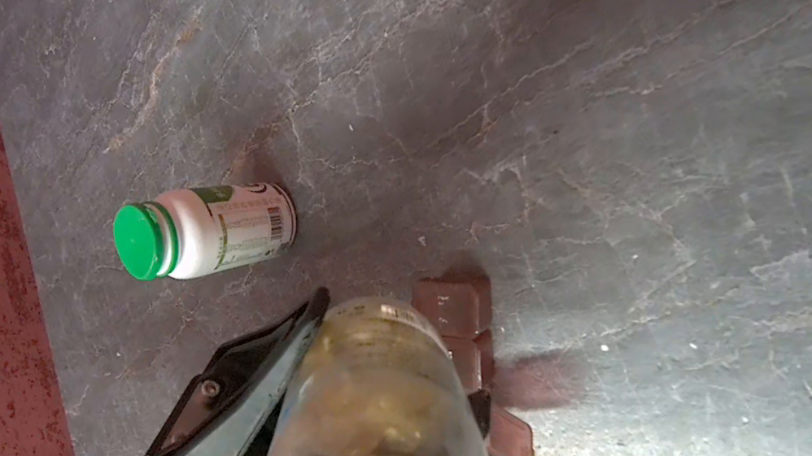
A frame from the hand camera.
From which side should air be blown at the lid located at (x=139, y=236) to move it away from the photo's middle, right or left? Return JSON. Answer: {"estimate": "right"}
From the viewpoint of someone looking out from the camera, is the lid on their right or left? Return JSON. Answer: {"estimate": "left"}
